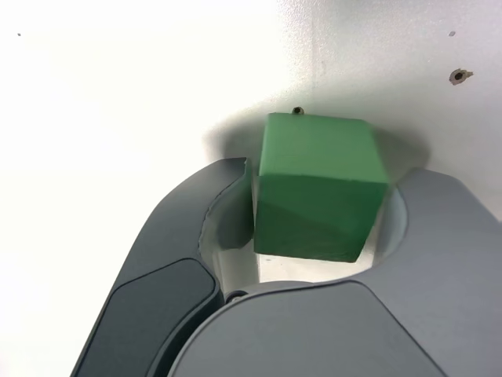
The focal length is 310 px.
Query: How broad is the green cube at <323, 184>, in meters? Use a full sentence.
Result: Side to side, the width of the green cube at <323, 184> is about 0.038 meters.
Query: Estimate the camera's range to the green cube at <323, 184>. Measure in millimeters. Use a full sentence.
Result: Looking through the camera, the green cube at <323, 184> is about 93 millimeters away.
